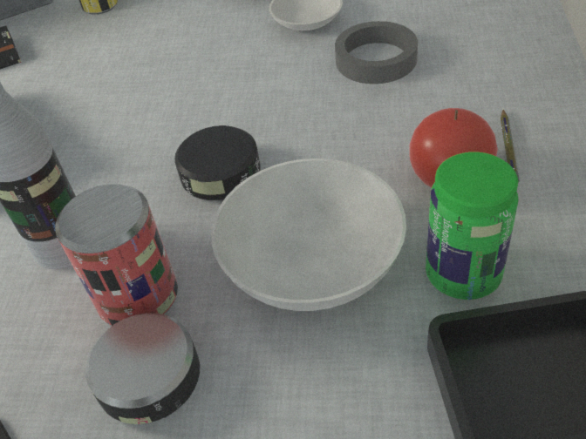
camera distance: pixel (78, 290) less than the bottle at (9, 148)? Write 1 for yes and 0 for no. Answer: 0
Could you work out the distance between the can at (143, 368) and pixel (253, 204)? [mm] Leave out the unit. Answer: 188
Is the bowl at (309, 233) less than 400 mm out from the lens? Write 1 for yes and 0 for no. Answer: 0
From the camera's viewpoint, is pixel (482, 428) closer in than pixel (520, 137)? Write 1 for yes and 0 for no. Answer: 1
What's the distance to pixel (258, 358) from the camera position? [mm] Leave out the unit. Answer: 547
